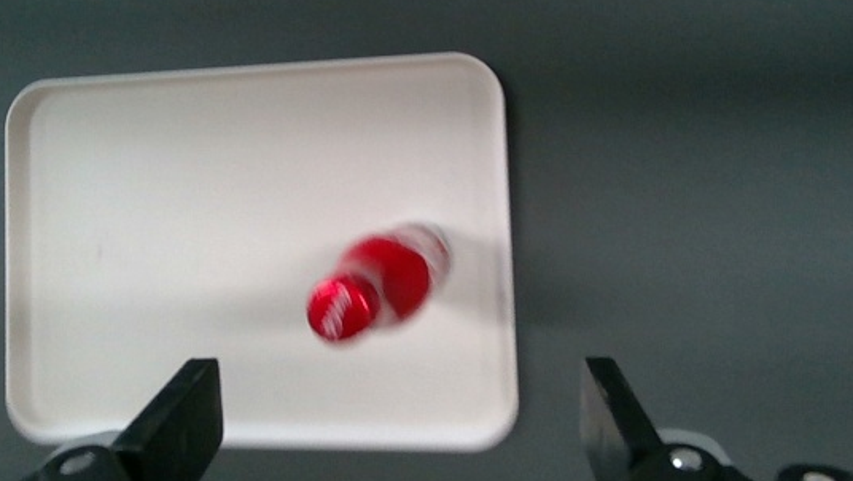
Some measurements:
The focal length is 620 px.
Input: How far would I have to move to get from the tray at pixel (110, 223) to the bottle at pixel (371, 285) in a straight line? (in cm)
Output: Straight line: 28.1 cm.
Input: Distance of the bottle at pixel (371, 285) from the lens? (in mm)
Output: I'd estimate 270 mm.
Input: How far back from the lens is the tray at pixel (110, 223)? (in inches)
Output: Estimated at 17.9 in.
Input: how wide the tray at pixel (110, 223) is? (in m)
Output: Probably around 0.380 m.
